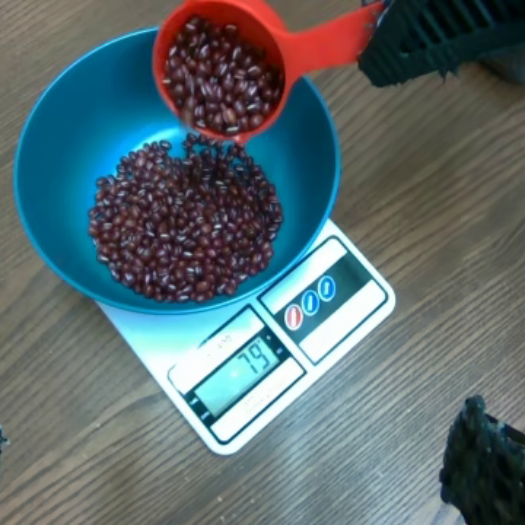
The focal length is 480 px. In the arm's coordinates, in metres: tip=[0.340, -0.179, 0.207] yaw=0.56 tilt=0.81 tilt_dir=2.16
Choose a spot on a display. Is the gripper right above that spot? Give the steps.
Display: pixel (251, 363)
Spot straight below the gripper: (237, 436)
Error right in the picture ≈ 0.009 m
Error up in the picture ≈ 0.043 m
Picture right, in the arm's axes = (cos(yaw), sin(yaw)) = (cos(0.56), sin(0.56)) = (0.847, 0.531)
Picture up, in the arm's axes = (-sin(yaw), cos(yaw)) = (-0.531, 0.847)
Move = error right · picture right + error up · picture up = 0.009 · (0.847, 0.531) + 0.043 · (-0.531, 0.847) = (-0.015, 0.041) m
New position = tip + move = (0.340, -0.179) + (-0.015, 0.041) = (0.325, -0.138) m
Length of the move = √((-0.015)² + 0.041²) = 0.044 m
Lined up (within 0.02 m)? 0.044 ≥ 0.02, so no
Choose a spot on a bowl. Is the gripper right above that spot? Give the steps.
Bowl: pixel (99, 114)
Spot straight below the gripper: (237, 436)
Error right in the picture ≈ -0.083 m
Error up in the picture ≈ 0.186 m
Picture right, in the arm's axes = (cos(yaw), sin(yaw)) = (cos(0.56), sin(0.56)) = (0.847, 0.531)
Picture up, in the arm's axes = (-sin(yaw), cos(yaw)) = (-0.531, 0.847)
Move = error right · picture right + error up · picture up = -0.083 · (0.847, 0.531) + 0.186 · (-0.531, 0.847) = (-0.169, 0.113) m
New position = tip + move = (0.340, -0.179) + (-0.169, 0.113) = (0.171, -0.066) m
Length of the move = √((-0.169)² + 0.113²) = 0.203 m
Lined up (within 0.02 m)? 0.203 ≥ 0.02, so no
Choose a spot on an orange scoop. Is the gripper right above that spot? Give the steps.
Orange scoop: pixel (320, 48)
Spot straight below the gripper: (237, 436)
Error right in the picture ≈ 0.036 m
Error up in the picture ≈ 0.146 m
Picture right, in the arm's axes = (cos(yaw), sin(yaw)) = (cos(0.56), sin(0.56)) = (0.847, 0.531)
Picture up, in the arm's axes = (-sin(yaw), cos(yaw)) = (-0.531, 0.847)
Move = error right · picture right + error up · picture up = 0.036 · (0.847, 0.531) + 0.146 · (-0.531, 0.847) = (-0.047, 0.143) m
New position = tip + move = (0.340, -0.179) + (-0.047, 0.143) = (0.293, -0.036) m
Length of the move = √((-0.047)² + 0.143²) = 0.151 m
Lined up (within 0.02 m)? 0.151 ≥ 0.02, so no
